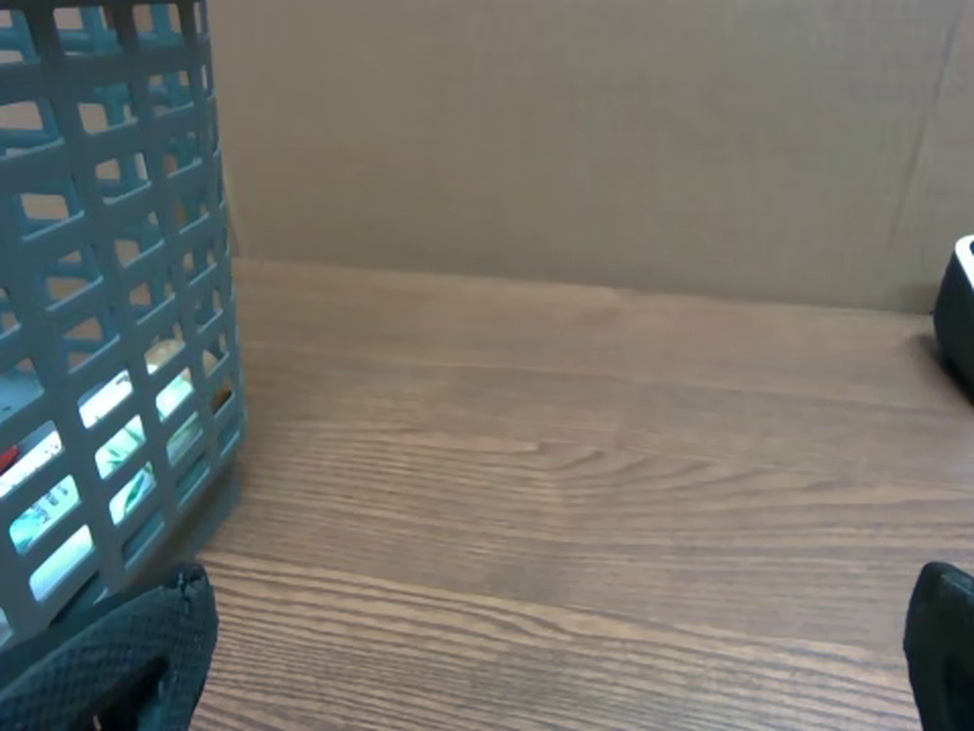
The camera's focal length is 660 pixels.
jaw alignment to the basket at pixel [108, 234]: left 149mm, up 15mm
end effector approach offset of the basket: 146mm
